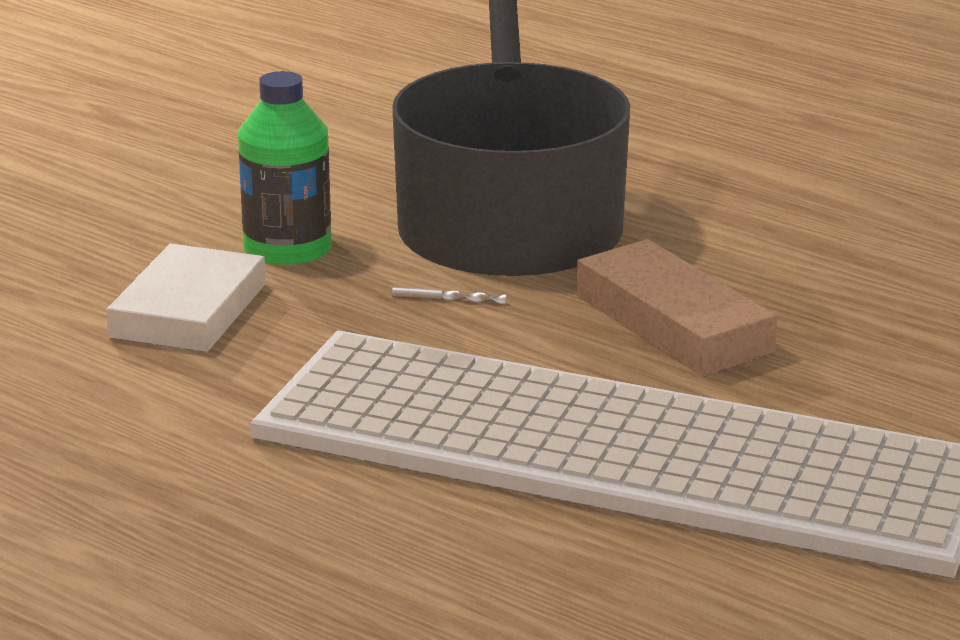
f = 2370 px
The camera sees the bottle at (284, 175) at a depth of one hundred sixty-four centimetres.
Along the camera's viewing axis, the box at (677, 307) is one hundred fifty-five centimetres out.
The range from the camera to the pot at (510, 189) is one hundred sixty-three centimetres.
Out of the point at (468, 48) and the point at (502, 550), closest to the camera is the point at (502, 550).
